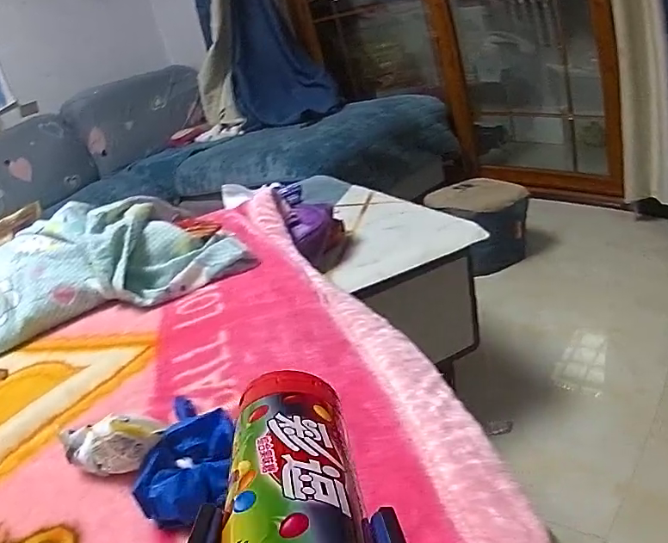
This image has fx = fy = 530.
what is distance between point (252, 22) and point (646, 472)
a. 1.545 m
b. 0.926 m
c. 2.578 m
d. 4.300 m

c. 2.578 m

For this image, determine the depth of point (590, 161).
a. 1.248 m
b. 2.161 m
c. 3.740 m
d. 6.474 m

b. 2.161 m

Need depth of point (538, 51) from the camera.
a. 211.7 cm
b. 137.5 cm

a. 211.7 cm

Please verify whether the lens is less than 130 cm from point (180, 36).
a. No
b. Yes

a. No

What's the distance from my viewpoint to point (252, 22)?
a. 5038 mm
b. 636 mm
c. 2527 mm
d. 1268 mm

c. 2527 mm

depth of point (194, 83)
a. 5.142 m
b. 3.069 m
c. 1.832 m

b. 3.069 m

